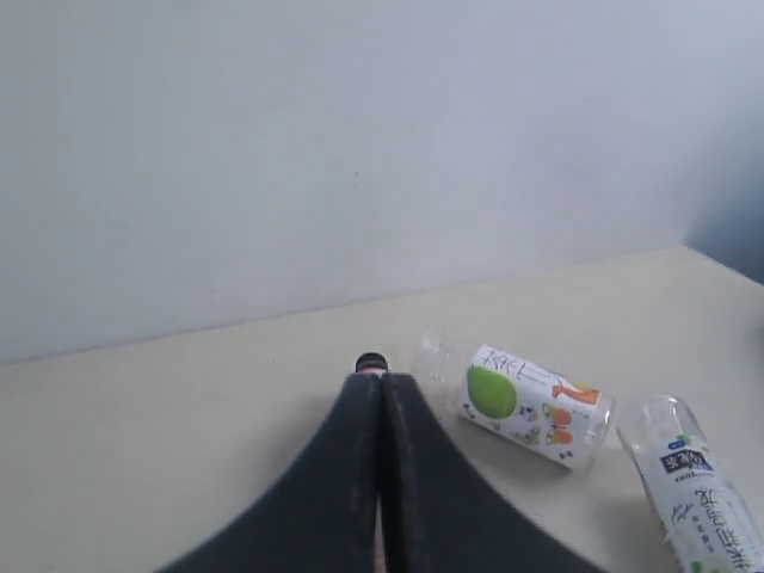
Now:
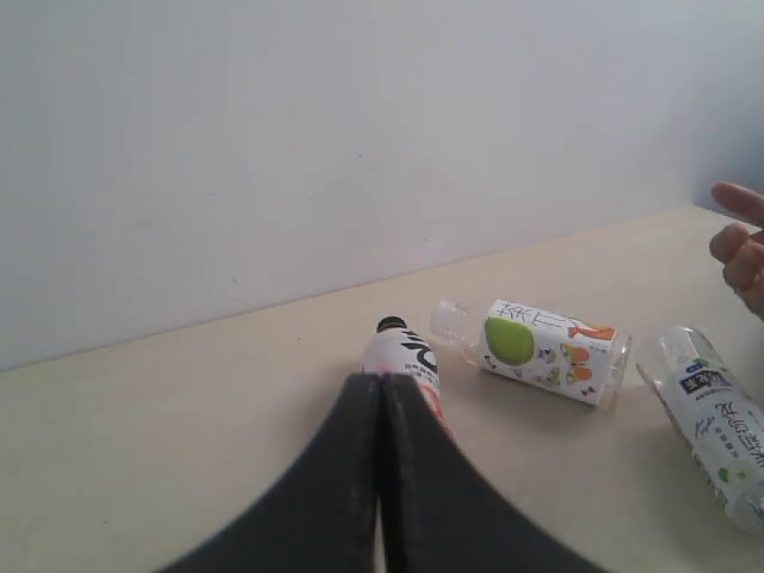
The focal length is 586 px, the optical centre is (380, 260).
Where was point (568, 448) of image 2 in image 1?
[540, 515]
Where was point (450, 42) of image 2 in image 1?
[462, 69]
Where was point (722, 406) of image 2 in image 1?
[702, 493]
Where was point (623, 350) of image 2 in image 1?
[606, 416]
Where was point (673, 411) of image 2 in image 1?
[651, 488]
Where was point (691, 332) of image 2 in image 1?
[677, 403]
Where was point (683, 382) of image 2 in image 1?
[664, 459]
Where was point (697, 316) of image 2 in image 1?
[682, 375]
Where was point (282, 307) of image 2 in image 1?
[261, 324]
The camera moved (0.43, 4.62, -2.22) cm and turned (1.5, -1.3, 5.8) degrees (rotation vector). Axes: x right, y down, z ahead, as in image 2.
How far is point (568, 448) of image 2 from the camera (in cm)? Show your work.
Same point in image 1: (540, 515)
Lens distortion: small
Without the rotation = (540, 515) rotated by (-1.5, 1.3, -5.8) degrees = (583, 517)
Parallax in y = 517 − 448 = 69 px
Pixels from centre = 517 − 260 = 257 px
Depth = (focal length × move down − pixels from centre × move ahead) ÷ parallax = (586 × 4.62 − 257 × (-2.22)) ÷ 69 = (2707.32 − (-570.54)) ÷ 69 = 3277.86 ÷ 69 = 47.5 cm
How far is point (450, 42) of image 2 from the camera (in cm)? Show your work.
Same point in image 1: (462, 69)
Lens distortion: small
Without the rotation = (462, 69) rotated by (-1.5, 1.3, -5.8) degrees = (456, 77)
Parallax in y = 77 − 42 = 35 px
Pixels from centre = 77 − 260 = -183 px
Depth = (focal length × move down − pixels from centre × move ahead) ÷ parallax = (586 × 4.62 − (-183) × (-2.22)) ÷ 35 = (2707.32 − 406.26) ÷ 35 = 2301.06 ÷ 35 = 65.7 cm
